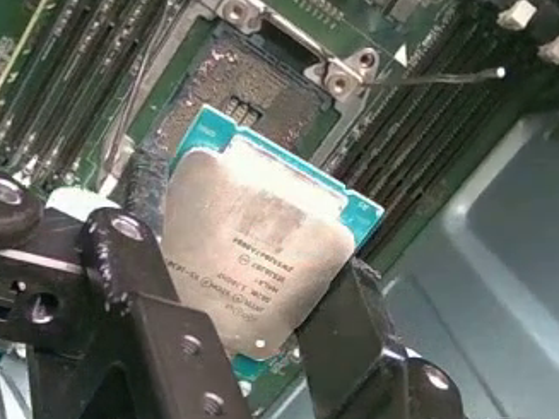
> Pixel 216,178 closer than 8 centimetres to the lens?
nope
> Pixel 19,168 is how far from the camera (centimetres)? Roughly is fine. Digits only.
25
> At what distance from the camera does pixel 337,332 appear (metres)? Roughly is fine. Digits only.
0.14
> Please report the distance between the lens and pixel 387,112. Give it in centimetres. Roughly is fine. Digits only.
27
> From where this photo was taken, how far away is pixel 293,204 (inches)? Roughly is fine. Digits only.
6
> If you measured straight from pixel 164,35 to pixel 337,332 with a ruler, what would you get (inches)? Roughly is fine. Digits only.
6
